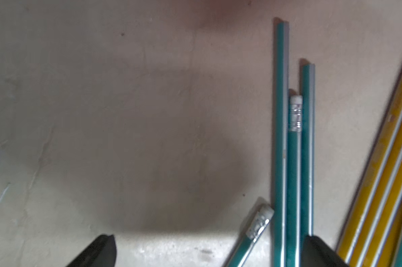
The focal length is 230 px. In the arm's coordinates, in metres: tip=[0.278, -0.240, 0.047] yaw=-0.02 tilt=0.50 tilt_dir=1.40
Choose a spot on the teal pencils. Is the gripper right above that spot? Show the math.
Teal pencils: pixel (293, 185)
Going straight down, the gripper lands at: (207, 216)
Error right in the picture ≈ 0.049 m
Error up in the picture ≈ 0.016 m
Picture right, in the arm's axes = (cos(yaw), sin(yaw)) = (cos(-0.02), sin(-0.02)) = (1.000, -0.020)
Picture up, in the arm's axes = (-sin(yaw), cos(yaw)) = (0.020, 1.000)
Move = error right · picture right + error up · picture up = 0.049 · (1.000, -0.020) + 0.016 · (0.020, 1.000) = (0.049, 0.015) m
Target = tip + move = (0.278, -0.240) + (0.049, 0.015) = (0.327, -0.225) m
Distance to move = √(0.049² + 0.015²) = 0.051 m
Lined up (within 0.02 m)? 0.051 ≥ 0.02, so no
